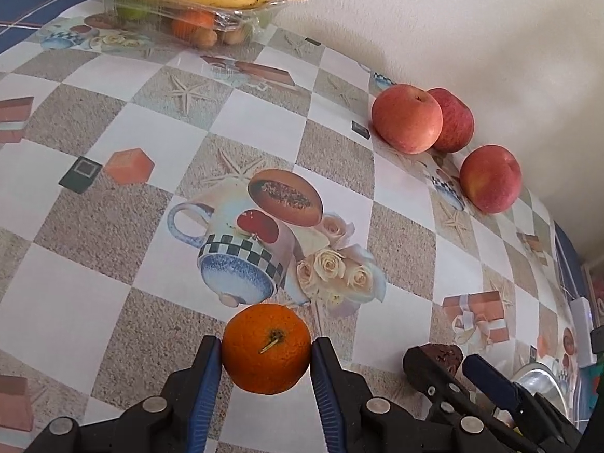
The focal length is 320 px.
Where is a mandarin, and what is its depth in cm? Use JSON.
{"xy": [266, 343], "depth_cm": 11.0}
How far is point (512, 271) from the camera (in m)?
0.274
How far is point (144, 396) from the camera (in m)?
0.137
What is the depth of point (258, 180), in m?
0.210
